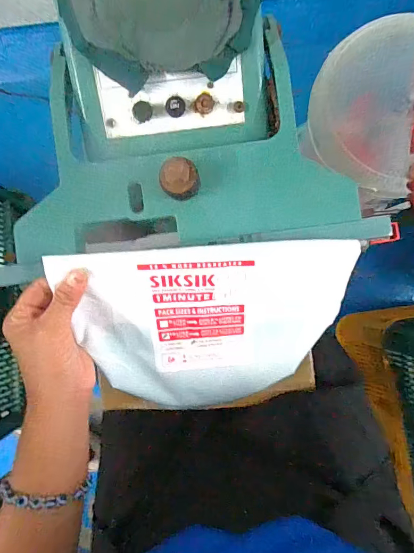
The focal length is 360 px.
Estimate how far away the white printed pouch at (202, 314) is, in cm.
33.9
